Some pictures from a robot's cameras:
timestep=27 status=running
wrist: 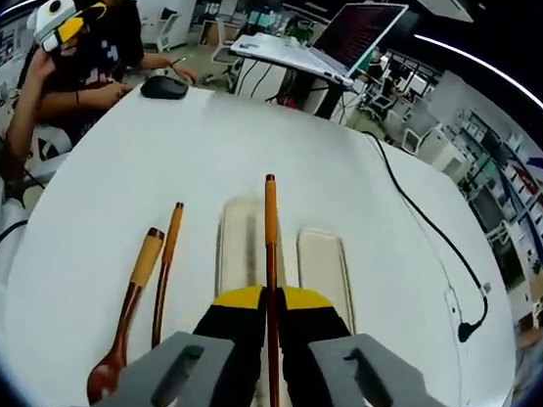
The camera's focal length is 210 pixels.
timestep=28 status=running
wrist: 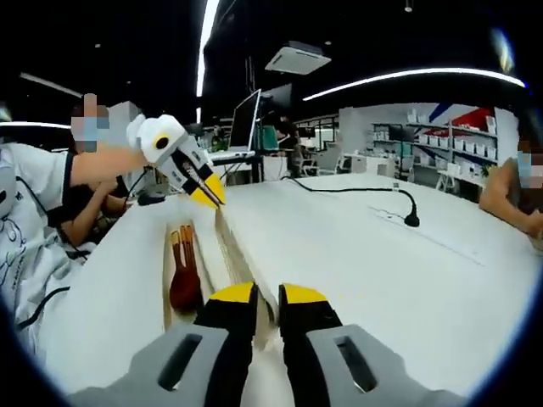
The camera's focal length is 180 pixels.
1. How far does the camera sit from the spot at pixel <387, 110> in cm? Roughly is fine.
382 centimeters
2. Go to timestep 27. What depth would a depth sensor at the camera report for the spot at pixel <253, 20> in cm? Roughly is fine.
267 centimeters
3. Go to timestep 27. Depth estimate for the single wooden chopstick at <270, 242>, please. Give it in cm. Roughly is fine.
14 centimeters
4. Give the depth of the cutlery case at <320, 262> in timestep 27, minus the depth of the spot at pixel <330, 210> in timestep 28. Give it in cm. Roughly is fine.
-18 centimeters
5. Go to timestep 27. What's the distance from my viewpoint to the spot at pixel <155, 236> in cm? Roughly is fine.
16 centimeters
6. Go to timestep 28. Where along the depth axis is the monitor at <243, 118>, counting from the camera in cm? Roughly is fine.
69 centimeters
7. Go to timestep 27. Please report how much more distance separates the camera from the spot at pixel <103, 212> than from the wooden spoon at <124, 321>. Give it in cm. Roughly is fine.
5 centimeters
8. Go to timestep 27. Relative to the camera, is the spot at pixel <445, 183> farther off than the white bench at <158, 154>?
Yes
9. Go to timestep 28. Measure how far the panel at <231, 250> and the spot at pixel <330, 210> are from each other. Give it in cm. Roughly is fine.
26 centimeters
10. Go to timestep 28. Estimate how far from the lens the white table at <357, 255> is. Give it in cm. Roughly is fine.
22 centimeters
